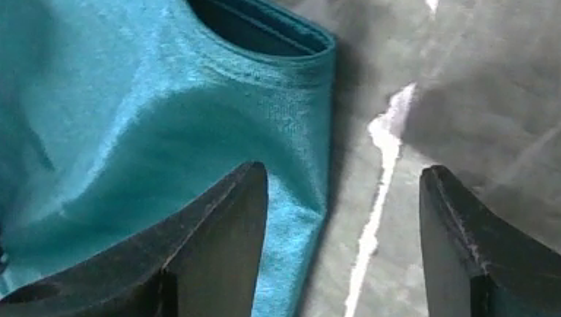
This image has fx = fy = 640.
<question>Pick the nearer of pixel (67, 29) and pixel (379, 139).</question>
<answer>Pixel (379, 139)</answer>
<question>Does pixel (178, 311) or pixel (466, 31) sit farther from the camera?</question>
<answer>Pixel (466, 31)</answer>
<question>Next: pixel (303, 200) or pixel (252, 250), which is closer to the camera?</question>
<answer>Pixel (252, 250)</answer>
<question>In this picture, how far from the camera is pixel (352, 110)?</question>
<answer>167 mm</answer>
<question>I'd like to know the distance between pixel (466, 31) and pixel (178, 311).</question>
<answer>87 mm</answer>
